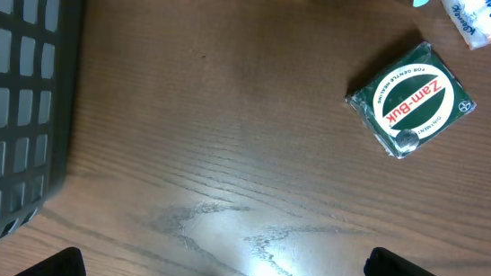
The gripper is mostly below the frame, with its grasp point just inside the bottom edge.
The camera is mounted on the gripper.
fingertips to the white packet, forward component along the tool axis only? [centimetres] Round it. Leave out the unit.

16

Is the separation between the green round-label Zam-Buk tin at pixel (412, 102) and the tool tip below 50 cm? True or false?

true

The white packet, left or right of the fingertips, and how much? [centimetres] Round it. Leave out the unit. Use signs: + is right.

18

